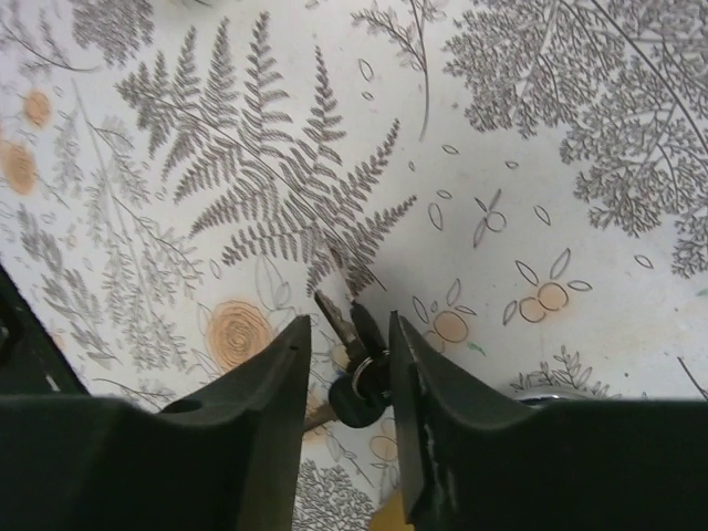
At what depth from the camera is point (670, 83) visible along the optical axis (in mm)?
124

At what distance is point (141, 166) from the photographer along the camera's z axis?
210 mm

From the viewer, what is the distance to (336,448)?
0.190 metres

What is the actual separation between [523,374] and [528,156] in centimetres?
7.5

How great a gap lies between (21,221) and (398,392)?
0.844ft

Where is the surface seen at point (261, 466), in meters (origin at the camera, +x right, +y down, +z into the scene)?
(-0.016, 0.033, 0.074)

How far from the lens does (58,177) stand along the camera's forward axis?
0.237 metres

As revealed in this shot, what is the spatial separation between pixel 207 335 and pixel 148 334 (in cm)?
4.0

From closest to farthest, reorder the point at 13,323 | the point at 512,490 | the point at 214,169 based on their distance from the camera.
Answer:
the point at 512,490, the point at 214,169, the point at 13,323

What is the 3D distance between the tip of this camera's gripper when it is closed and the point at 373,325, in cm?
2.5

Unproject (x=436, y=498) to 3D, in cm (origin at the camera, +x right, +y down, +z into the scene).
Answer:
(1.3, 3.6, 6.9)

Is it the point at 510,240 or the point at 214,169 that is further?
the point at 214,169

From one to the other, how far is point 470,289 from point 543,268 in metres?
0.025

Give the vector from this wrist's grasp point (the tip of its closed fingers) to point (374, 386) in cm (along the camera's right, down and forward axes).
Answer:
(0.9, 2.6, 2.1)

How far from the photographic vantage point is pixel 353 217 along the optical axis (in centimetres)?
17.0

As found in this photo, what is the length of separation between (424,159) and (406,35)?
0.043 metres

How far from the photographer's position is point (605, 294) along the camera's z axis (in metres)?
0.139

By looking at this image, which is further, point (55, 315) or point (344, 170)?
point (55, 315)

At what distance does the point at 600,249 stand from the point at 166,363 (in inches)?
8.02

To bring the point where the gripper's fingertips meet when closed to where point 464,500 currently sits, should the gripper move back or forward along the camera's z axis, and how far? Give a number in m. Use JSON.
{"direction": "back", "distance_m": 0.090}

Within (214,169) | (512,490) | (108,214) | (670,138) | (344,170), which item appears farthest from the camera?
(108,214)

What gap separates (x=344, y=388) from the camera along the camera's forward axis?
6.76 inches

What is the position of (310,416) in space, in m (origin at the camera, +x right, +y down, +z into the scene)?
(-0.020, 0.065, 0.192)

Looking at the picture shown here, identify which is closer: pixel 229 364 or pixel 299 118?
pixel 299 118

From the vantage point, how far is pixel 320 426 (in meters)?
0.191

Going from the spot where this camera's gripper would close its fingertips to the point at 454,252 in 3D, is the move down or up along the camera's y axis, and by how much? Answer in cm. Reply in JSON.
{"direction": "up", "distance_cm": 2.5}

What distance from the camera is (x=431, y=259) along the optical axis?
0.524 ft
